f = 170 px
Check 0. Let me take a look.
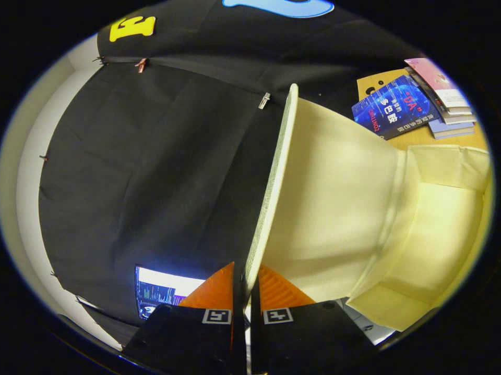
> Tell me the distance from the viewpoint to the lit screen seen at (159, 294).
19.9 inches.
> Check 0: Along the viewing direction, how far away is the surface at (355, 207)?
7.0 inches.
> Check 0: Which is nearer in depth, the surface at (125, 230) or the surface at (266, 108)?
The surface at (125, 230).
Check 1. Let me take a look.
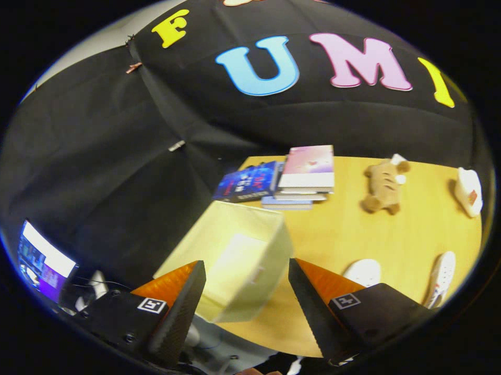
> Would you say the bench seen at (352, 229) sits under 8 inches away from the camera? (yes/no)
No.
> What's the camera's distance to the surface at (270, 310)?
11.2 inches.
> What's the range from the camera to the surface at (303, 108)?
23.9 inches.
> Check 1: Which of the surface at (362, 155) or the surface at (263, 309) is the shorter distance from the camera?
The surface at (263, 309).
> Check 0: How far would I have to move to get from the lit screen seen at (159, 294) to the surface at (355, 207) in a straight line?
30.6 inches.
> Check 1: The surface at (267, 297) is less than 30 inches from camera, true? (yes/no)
Yes.
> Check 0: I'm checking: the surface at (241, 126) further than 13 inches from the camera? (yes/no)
Yes.
